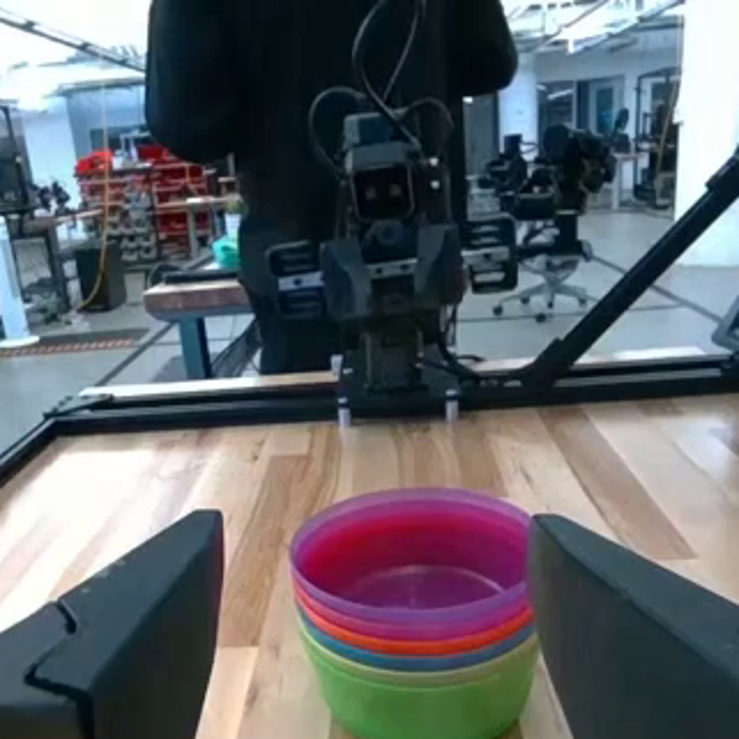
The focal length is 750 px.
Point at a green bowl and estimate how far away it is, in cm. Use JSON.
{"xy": [440, 721], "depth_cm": 31.7}
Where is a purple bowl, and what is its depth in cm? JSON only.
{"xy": [410, 555], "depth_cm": 39.4}
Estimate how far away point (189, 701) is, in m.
0.089
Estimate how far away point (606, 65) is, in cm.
461.2
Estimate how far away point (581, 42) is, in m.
4.583
